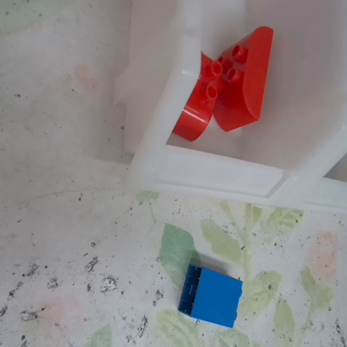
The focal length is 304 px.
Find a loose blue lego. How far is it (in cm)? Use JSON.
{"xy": [212, 296], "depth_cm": 20.0}
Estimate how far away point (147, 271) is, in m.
0.194
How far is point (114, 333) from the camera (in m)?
0.183
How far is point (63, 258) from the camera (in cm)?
17.0
